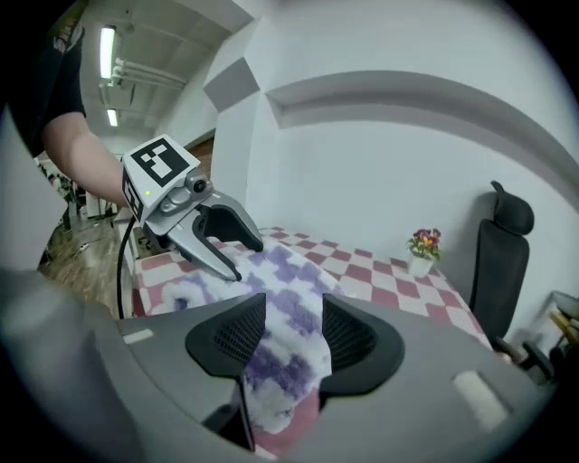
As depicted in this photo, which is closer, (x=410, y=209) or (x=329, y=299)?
(x=329, y=299)

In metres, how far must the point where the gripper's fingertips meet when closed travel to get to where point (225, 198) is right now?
0.16

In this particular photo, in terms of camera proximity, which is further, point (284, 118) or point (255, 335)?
point (284, 118)

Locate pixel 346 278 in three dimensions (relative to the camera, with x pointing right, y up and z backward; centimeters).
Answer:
(14.0, -12.6, -32.3)

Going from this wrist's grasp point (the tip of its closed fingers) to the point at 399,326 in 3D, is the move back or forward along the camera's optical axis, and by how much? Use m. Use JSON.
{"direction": "back", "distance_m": 0.057}

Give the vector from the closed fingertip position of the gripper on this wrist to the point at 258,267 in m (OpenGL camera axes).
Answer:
(-0.036, 0.003, -0.063)

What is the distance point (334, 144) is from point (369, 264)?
0.54 metres

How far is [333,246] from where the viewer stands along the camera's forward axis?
53.6cm

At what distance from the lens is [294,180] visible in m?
0.70

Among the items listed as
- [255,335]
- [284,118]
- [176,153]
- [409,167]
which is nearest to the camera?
[255,335]

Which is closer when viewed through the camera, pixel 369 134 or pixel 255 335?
pixel 255 335

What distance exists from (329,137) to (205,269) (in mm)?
706

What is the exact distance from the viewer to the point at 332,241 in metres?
0.59

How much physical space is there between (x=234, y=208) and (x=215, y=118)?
119.9 centimetres

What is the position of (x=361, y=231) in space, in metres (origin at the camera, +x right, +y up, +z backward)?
(0.311, -0.014, -0.565)

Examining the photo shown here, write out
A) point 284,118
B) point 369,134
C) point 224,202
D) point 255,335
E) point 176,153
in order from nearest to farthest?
1. point 255,335
2. point 176,153
3. point 224,202
4. point 369,134
5. point 284,118

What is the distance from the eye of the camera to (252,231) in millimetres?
194

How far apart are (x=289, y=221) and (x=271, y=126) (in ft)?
1.78

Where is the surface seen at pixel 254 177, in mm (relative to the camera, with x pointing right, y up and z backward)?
(-185, 259, -651)

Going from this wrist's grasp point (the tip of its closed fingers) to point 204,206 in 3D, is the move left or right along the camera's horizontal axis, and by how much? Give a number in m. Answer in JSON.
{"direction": "left", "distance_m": 0.109}

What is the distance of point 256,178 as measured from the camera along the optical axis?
660 millimetres

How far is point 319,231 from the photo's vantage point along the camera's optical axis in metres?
0.67

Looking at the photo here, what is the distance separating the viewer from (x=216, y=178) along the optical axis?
30.36 inches

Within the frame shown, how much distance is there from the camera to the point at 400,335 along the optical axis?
4.3cm

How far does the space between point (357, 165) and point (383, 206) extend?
20.6 cm

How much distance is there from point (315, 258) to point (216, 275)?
1.072 feet

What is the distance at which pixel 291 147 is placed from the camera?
0.68m
